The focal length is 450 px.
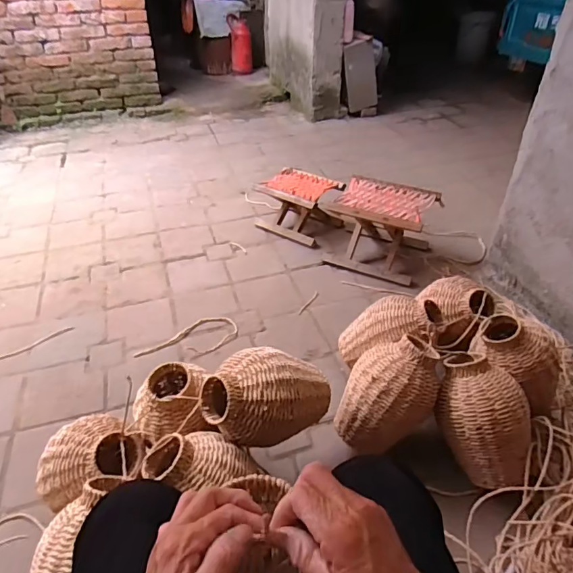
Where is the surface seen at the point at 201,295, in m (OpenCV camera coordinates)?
(-0.281, 0.030, 1.481)

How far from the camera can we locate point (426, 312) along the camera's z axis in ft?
3.430

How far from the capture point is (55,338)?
1.336 meters

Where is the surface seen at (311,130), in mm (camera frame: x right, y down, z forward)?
(159, -984, 2813)

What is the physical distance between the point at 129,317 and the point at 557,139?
1.324 m

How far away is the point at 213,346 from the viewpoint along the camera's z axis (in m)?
1.281

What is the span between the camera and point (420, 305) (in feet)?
3.376

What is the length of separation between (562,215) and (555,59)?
39.9 centimetres

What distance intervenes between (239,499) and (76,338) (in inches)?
44.91

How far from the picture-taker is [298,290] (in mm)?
1499

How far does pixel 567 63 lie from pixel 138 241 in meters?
1.471

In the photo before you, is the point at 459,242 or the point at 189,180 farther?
the point at 189,180

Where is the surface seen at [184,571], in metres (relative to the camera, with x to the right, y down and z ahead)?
(-0.066, 0.186, 0.292)

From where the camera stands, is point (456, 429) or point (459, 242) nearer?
point (456, 429)

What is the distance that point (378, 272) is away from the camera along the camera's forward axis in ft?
5.152

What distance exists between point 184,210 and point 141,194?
0.925 ft

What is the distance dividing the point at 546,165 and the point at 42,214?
1915 mm

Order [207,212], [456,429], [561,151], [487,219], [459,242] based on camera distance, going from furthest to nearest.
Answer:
[487,219], [207,212], [459,242], [561,151], [456,429]

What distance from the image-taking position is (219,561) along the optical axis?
297mm

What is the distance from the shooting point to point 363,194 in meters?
1.564

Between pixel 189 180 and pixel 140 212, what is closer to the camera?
pixel 140 212

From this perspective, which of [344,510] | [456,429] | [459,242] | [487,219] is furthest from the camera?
[487,219]

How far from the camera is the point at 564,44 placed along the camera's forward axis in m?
1.110
